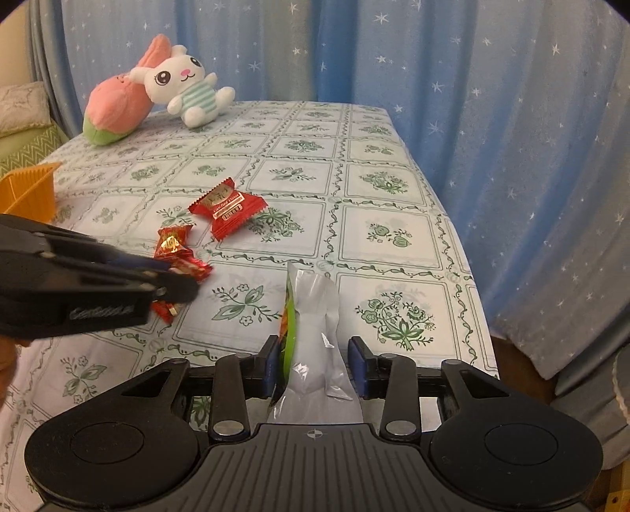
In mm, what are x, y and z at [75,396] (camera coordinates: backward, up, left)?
(-134, -82, 158)

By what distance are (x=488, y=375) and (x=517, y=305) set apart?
106.8cm

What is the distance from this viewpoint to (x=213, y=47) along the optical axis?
587 mm

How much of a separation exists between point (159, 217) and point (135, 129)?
40.3cm

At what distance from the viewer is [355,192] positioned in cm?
29.1

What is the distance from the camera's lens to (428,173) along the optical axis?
693mm

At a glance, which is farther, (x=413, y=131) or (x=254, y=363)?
(x=413, y=131)

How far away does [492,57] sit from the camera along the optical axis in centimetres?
41.2

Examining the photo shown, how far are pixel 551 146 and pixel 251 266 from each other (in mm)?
656

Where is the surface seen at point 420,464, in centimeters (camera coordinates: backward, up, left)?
(-4.5, -3.7, -2.0)

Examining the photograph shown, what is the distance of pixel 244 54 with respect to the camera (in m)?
0.60

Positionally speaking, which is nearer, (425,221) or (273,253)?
(273,253)

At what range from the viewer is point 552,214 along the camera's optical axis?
588 millimetres

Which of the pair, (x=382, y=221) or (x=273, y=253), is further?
(x=382, y=221)

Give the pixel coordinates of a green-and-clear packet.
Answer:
(315, 335)

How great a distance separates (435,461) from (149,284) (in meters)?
0.14

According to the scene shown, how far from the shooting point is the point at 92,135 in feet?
1.30

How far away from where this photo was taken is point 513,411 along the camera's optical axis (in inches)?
2.13
